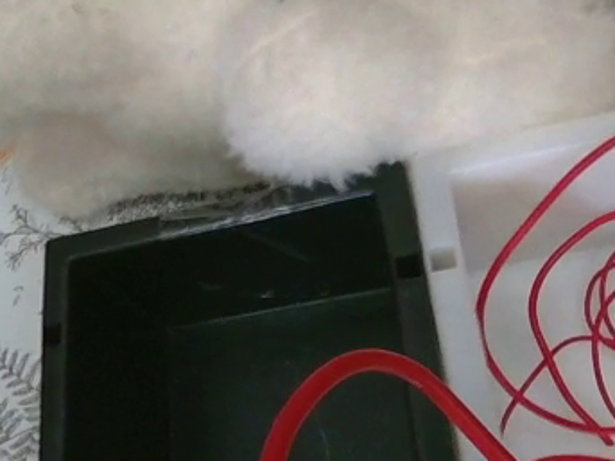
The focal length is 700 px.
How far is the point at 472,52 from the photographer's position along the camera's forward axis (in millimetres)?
198

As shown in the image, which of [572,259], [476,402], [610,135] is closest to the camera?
[476,402]

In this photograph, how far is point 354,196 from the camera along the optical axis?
20.6cm

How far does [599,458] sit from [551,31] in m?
0.136

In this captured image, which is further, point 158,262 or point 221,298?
point 221,298

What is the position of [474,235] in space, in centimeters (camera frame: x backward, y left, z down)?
(-23.3, -5.4, 0.2)

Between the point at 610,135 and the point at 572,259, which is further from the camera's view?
the point at 572,259

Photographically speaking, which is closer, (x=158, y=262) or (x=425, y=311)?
(x=425, y=311)

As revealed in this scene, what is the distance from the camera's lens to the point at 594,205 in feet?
0.739

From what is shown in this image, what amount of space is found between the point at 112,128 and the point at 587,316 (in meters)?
0.180

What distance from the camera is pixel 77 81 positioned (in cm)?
22.7

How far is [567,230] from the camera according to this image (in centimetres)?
23.9

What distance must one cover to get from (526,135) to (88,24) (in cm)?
13.3

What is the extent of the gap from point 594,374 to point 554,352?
0.59 inches

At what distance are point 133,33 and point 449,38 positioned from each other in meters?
0.093

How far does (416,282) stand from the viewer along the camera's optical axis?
192 mm

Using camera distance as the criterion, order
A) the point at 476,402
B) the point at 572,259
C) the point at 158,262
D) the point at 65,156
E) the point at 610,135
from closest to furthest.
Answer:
1. the point at 476,402
2. the point at 610,135
3. the point at 158,262
4. the point at 572,259
5. the point at 65,156

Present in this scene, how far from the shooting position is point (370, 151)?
19.6 cm

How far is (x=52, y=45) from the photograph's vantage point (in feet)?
0.721

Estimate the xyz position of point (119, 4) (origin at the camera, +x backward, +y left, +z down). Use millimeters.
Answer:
(-214, 57, -68)

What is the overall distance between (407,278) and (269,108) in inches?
2.35

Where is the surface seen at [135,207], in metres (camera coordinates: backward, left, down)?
(-0.321, 0.080, -0.010)

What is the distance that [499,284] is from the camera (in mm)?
263
